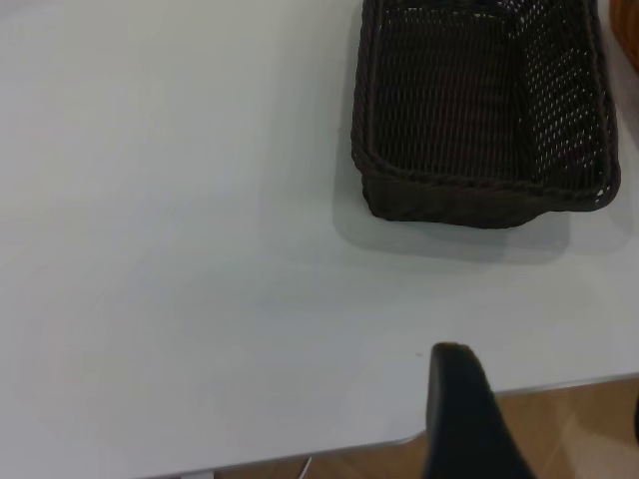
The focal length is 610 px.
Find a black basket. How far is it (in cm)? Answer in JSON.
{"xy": [479, 110], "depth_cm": 57.3}
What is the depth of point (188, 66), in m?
0.600
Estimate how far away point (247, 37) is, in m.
0.619
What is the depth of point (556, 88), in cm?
52.7
